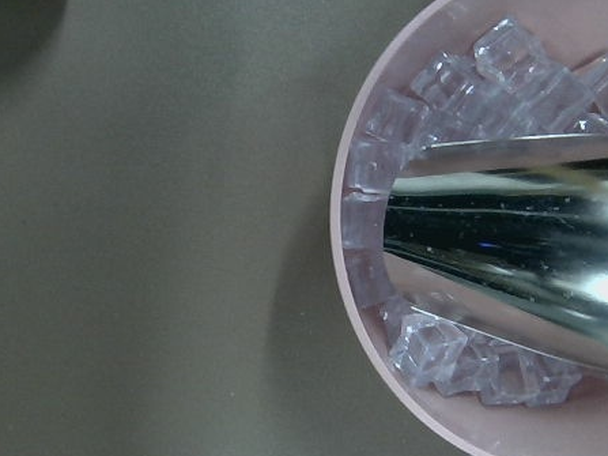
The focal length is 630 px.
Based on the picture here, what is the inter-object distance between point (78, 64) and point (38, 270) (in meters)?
0.101

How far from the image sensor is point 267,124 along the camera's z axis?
322mm

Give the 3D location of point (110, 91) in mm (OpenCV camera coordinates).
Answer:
(-94, -66, 313)

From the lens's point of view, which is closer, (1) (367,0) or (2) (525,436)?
(2) (525,436)

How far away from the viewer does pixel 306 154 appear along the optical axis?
0.323 metres

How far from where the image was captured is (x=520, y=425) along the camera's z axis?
0.884 ft

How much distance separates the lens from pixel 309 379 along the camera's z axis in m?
0.319

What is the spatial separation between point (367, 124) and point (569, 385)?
153mm

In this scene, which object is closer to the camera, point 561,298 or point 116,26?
point 561,298

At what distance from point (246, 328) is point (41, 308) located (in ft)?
0.323

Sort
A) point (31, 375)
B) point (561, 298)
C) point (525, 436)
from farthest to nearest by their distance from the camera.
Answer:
point (31, 375) > point (525, 436) > point (561, 298)

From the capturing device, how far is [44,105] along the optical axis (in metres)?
0.309

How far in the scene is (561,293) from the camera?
0.743 ft

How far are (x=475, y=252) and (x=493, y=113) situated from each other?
76mm

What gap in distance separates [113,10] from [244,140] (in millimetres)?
88

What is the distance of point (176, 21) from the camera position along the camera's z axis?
1.045ft

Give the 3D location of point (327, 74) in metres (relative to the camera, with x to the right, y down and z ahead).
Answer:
(0.012, -0.079, 0.327)

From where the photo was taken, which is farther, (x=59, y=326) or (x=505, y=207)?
(x=59, y=326)

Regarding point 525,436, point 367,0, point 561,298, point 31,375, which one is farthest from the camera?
point 367,0

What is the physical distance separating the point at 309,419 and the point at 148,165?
0.495ft

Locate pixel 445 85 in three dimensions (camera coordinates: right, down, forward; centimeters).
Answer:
(6.2, -6.3, 27.7)

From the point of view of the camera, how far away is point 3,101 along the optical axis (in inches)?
12.07

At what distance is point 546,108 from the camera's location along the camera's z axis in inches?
10.95
